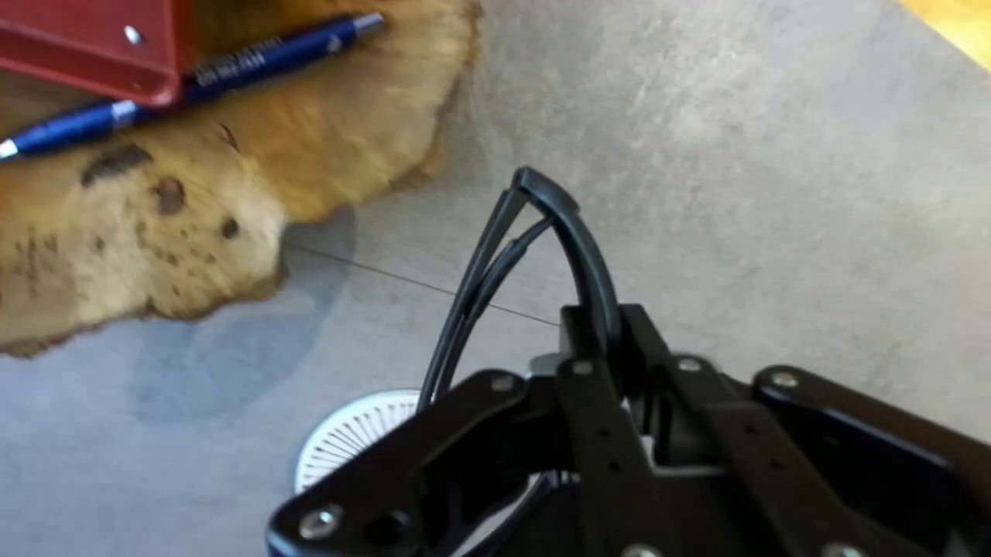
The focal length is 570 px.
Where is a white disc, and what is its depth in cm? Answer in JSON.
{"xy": [373, 415], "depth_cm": 29.2}
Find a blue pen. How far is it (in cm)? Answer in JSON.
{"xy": [276, 56], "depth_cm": 19.3}
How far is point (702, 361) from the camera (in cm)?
12.9
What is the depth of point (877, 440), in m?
0.101
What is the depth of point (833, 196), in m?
0.327
